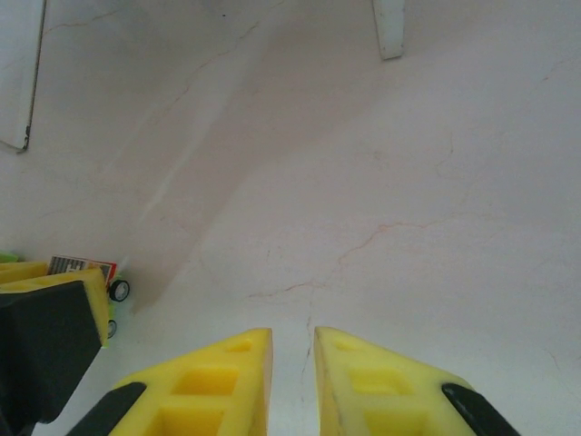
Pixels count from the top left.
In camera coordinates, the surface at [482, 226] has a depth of 178 mm.
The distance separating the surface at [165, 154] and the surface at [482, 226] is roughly 195 mm.
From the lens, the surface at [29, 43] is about 301 mm away.
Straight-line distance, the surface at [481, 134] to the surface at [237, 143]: 140 mm.
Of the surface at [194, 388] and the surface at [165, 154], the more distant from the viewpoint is the surface at [165, 154].
